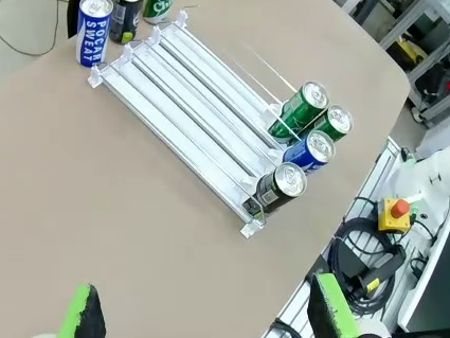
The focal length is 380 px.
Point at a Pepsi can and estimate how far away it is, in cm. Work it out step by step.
Pixel: (315, 150)
Endpoints: (300, 141), (321, 167)
Size in pixels = √((321 - 300)² + (167 - 141)²) = 33 px
Actual size ≈ 4.9 cm
Distance = focal length · actual size / size in pixels = 380 · 4.9 / 33 = 56.4 cm
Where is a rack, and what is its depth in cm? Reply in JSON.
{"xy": [196, 104], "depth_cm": 67.4}
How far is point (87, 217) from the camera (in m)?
0.566
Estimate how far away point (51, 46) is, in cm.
167.2
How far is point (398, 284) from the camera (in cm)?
85.6
